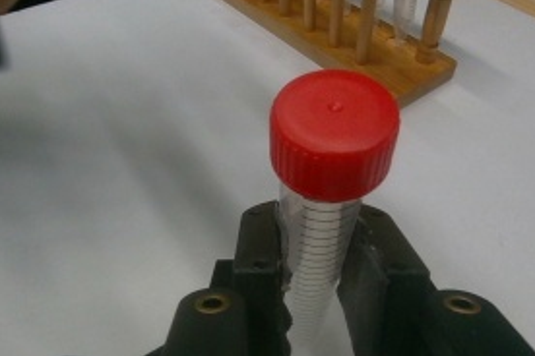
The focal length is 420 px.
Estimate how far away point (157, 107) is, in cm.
31.0
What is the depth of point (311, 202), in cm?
7.0
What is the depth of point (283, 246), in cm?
8.8
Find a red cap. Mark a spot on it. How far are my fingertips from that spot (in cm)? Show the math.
Where the fingertips would meet: at (304, 240), depth ≈ 11.2 cm
Red cap: at (336, 113), depth ≈ 6.2 cm
Forward = object depth − fingertip depth = 6.2 − 11.2 = -5.0 cm
Right of the fingertips ≈ 0.1 cm
Down from the fingertips ≈ -2.2 cm
Distance = √(forward² + right² + down²) = √((-5.0)² + 0.1² + (-2.2)²) = 5.5 cm
